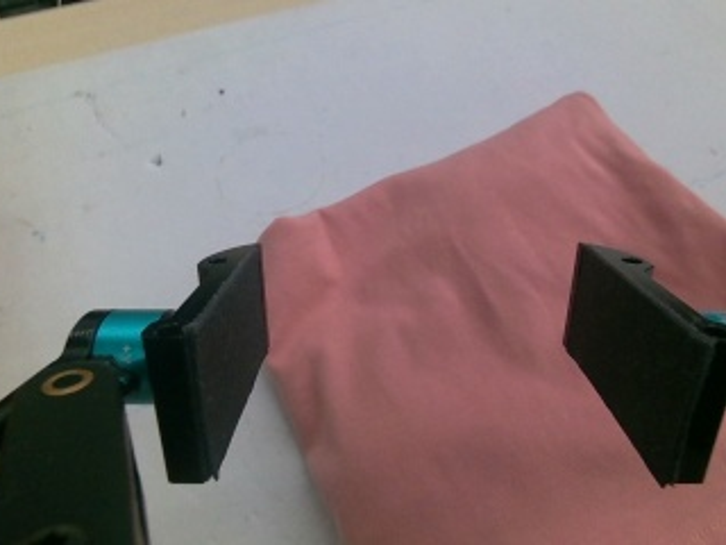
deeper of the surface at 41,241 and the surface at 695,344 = surface at 41,241
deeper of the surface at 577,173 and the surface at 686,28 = surface at 686,28
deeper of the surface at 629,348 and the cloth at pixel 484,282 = cloth at pixel 484,282
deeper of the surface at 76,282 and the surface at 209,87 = surface at 209,87
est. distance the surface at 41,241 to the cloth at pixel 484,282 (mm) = 186
